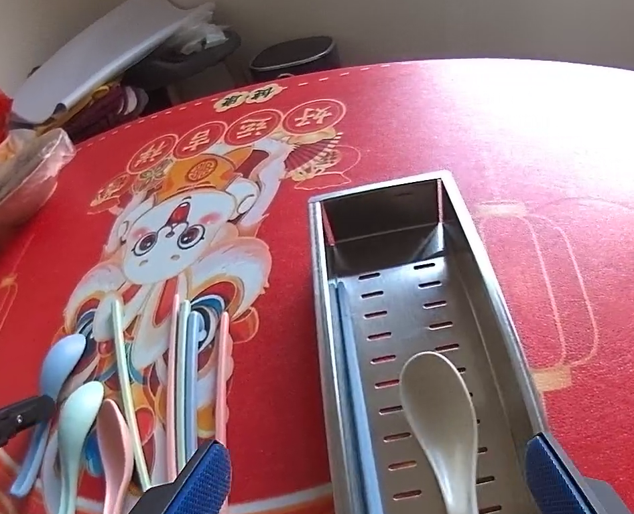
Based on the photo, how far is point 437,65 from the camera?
0.494 m

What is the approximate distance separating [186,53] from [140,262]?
0.836 m

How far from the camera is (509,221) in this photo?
28.1 cm

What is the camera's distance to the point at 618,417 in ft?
0.546

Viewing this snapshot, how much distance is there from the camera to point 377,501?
174mm

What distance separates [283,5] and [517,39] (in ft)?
2.267

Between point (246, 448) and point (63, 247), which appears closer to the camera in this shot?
point (246, 448)

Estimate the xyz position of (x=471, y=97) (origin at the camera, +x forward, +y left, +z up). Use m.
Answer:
(0.418, -0.163, 0.186)

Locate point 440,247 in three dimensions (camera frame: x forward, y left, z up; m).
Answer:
(0.276, -0.084, 0.008)

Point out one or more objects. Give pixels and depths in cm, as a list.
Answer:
- white spoon (441,421): 18.2 cm
- steel slotted tray (505,321): 18.3 cm
- blue spoon (63,358): 28.0 cm

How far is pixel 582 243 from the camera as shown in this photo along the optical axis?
0.825 ft

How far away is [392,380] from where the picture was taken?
219 mm

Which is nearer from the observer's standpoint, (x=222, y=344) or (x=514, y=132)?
(x=222, y=344)

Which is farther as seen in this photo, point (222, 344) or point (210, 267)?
point (210, 267)

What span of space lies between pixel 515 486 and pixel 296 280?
19.2 cm

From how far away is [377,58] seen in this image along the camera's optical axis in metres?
1.167

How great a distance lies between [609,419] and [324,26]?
1.231 meters

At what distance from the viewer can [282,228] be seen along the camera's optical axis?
1.083ft
